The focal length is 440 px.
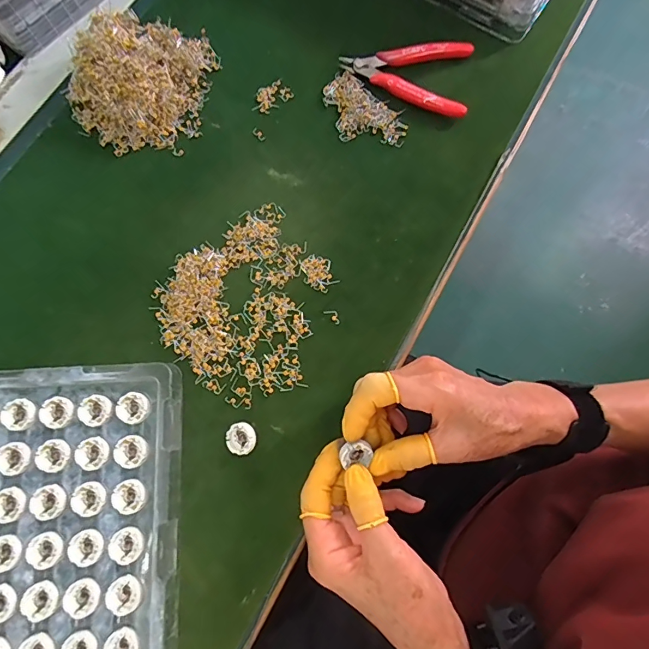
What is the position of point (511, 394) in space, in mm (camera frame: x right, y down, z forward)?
(131, 49, 306)

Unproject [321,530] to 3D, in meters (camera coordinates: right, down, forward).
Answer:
(-0.002, 0.132, 0.280)

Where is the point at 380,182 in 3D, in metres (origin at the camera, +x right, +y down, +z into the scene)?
(0.050, -0.126, 0.389)

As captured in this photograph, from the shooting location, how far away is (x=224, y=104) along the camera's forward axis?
406 millimetres

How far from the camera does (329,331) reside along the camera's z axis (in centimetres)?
35.5

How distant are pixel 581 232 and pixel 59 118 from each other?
1.21m

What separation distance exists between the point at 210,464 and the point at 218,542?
0.05 meters

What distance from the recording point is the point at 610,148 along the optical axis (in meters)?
1.20

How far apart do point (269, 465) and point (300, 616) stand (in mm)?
154

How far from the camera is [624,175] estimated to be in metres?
1.19

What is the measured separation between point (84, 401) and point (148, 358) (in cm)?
5.4

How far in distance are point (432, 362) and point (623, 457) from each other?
0.21 metres

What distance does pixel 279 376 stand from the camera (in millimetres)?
345

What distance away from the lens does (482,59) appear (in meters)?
0.42

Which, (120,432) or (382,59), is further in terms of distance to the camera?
(382,59)

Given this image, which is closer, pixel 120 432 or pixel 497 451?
pixel 497 451

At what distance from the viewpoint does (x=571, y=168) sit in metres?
1.20

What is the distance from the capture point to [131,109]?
371 mm

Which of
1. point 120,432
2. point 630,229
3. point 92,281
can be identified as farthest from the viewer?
point 630,229

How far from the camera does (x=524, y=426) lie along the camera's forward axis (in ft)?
0.96

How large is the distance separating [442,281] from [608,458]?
8.18 inches

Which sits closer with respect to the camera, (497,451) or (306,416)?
(497,451)

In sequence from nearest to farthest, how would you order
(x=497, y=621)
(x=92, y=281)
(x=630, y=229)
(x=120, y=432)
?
(x=497, y=621), (x=120, y=432), (x=92, y=281), (x=630, y=229)
